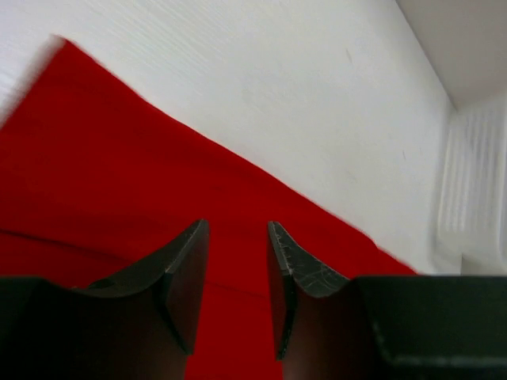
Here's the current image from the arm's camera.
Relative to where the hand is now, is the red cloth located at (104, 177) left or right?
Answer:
I'd say left.
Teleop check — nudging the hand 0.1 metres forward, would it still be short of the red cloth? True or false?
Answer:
False
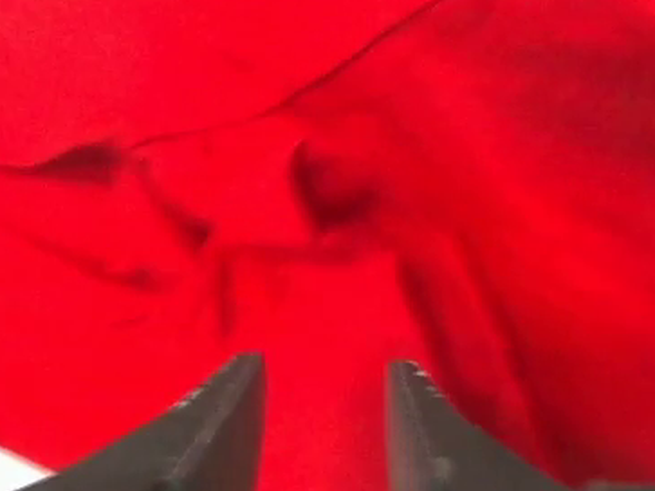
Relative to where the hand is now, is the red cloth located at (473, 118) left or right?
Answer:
I'd say right.
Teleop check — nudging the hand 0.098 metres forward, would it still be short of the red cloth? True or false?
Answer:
False
